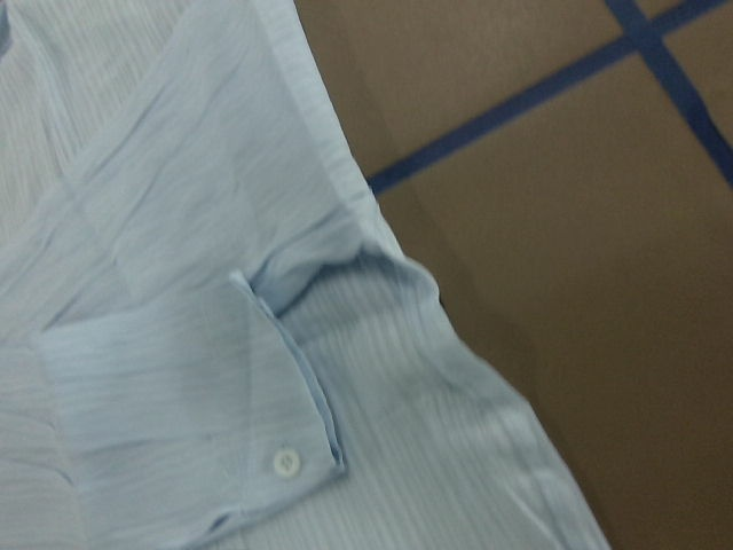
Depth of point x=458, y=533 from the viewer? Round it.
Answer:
Around 16 cm
